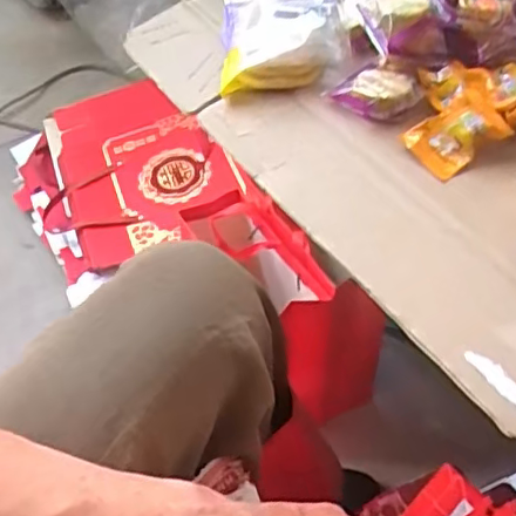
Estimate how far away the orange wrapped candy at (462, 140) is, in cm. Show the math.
Opposite edges: (418, 162), (494, 109)
True size ≈ 6.3 cm
Apparent size = √((494 - 418)² + (162 - 109)²) = 93 px
Focal length ≈ 680 px
Distance = focal length × true size / apparent size = 680 × 6.3 / 93 = 46.1 cm
